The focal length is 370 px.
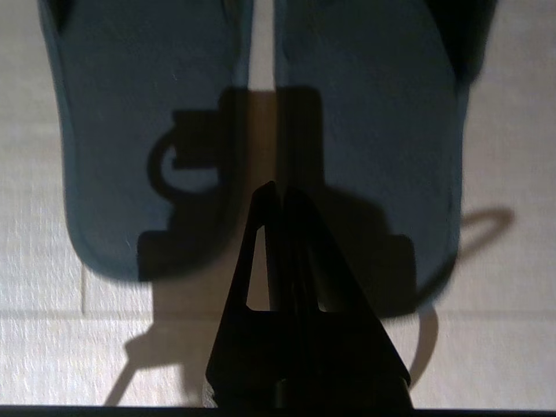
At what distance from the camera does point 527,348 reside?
195 mm

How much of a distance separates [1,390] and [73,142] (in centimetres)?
11.7

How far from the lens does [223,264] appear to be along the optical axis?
0.172 meters

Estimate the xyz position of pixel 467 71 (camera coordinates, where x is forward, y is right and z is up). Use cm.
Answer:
(18.6, 9.1, 6.6)

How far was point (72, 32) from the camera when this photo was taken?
0.525ft

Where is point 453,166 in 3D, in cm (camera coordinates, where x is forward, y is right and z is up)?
(18.3, 8.3, 2.0)

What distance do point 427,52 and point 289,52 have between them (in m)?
0.067

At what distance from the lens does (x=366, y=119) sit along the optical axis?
0.176 meters

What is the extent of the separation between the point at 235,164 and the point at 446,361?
14.2 cm

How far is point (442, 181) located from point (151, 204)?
134 mm

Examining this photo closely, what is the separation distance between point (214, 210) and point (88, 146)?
0.205 feet

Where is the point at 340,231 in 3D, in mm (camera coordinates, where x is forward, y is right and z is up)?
(171, 28, -11)

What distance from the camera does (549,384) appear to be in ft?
0.647

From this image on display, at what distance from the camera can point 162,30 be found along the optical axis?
16.4 centimetres

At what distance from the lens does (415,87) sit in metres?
0.181

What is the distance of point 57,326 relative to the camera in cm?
16.2

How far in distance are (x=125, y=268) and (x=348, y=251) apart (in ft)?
0.334

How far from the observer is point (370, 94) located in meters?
0.178
